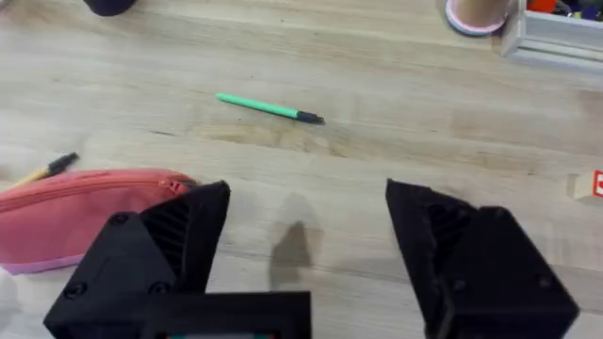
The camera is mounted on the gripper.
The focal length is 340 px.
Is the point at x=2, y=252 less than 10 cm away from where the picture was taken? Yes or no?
No.
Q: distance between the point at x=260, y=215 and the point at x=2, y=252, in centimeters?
26.0 cm.
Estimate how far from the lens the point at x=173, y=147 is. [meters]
0.435 m.
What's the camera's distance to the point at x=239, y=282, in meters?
0.384 m.
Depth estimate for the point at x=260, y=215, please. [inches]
16.0 in.
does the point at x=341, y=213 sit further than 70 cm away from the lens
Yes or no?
No.
